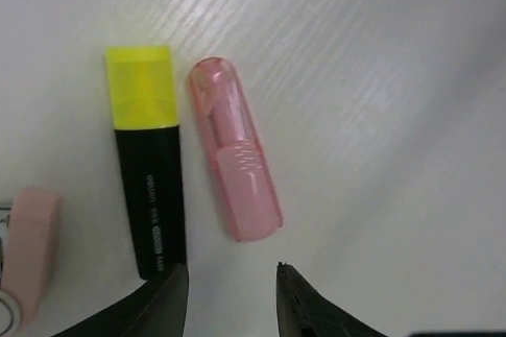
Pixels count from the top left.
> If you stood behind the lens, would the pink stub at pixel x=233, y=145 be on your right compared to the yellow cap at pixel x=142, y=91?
yes
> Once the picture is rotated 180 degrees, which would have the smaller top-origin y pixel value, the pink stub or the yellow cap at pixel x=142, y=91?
the pink stub
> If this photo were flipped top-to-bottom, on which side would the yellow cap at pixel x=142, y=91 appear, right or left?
left
